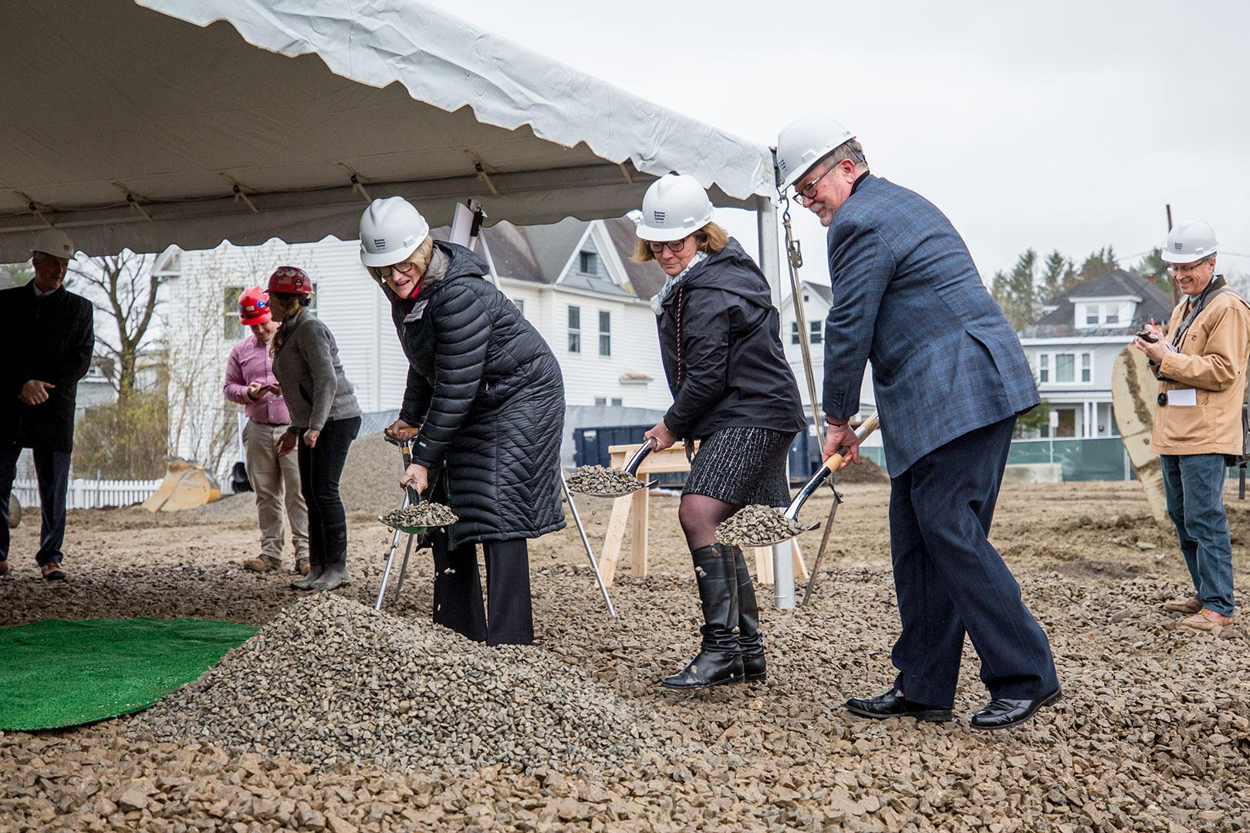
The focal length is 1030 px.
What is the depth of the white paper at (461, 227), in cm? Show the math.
Endpoints: (463, 204), (456, 243)
True size ≈ 20.3 cm
Apparent size = √((463 − 456)² + (243 − 204)²) = 40 px
Depth = focal length × true size ÷ apparent size = 1030 × 20.3 ÷ 40 = 522.7 cm
